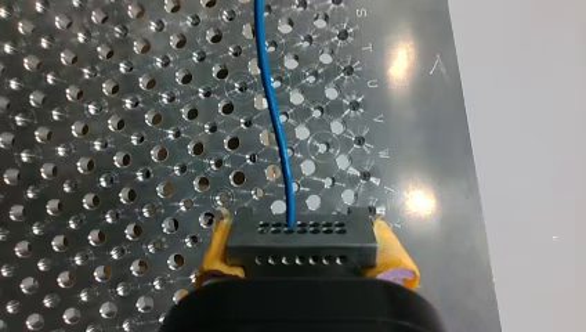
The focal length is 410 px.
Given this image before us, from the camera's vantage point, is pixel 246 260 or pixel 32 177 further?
pixel 32 177

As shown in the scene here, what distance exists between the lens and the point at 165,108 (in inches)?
9.03

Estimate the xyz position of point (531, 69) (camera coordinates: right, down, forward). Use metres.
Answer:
(0.134, -0.061, 0.237)

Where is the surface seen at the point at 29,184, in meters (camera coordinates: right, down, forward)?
(-0.144, 0.004, 0.227)

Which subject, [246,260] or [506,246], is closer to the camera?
[246,260]

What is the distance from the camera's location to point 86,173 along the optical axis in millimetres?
228

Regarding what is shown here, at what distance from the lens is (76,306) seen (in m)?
0.227

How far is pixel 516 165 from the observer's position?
0.770ft

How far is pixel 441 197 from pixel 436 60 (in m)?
0.077

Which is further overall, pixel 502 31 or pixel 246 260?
pixel 502 31

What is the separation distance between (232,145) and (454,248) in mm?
136

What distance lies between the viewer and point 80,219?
8.97 inches

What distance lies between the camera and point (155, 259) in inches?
8.97

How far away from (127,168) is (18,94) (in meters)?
0.072

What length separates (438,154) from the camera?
233 millimetres

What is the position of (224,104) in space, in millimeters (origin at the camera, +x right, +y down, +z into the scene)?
(-40, -41, 235)

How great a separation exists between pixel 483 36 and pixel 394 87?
0.059 m

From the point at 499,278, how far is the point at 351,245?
0.540 feet

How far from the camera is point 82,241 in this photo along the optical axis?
227 mm

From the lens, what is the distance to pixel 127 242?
22.8 cm

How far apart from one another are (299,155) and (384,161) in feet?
0.157
